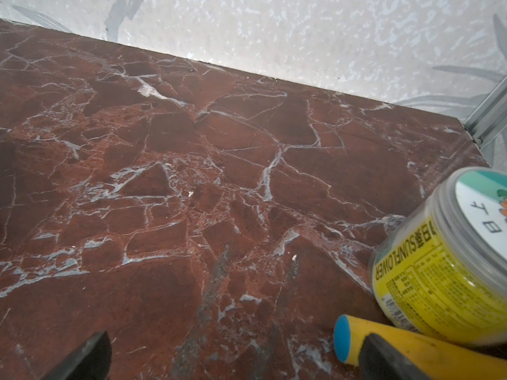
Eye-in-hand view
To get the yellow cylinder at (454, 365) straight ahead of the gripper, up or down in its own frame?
down

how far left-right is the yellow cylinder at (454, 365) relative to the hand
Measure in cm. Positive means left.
-12.6

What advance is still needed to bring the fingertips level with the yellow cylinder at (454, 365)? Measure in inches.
1.1

